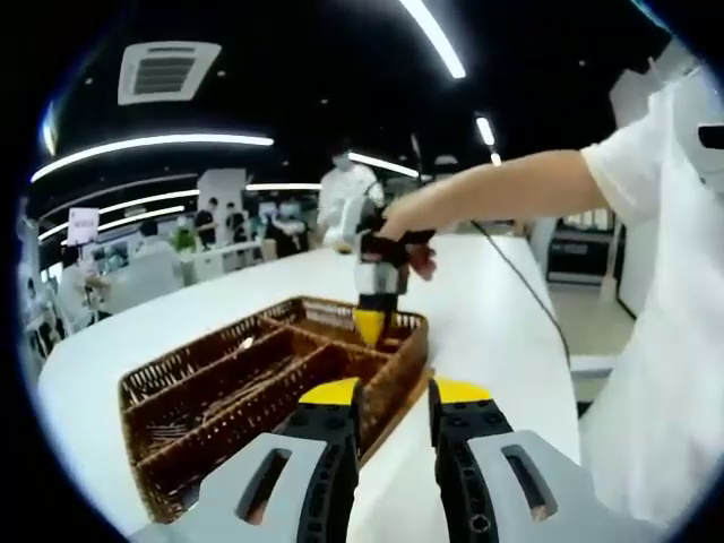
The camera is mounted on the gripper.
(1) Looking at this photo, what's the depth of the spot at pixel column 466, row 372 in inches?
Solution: About 10.0 inches.
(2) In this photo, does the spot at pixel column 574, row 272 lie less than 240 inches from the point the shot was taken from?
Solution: Yes.
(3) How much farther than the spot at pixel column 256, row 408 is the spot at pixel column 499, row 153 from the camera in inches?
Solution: About 144.0 inches.
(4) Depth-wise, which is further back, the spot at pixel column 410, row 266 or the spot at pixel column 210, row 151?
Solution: The spot at pixel column 210, row 151.
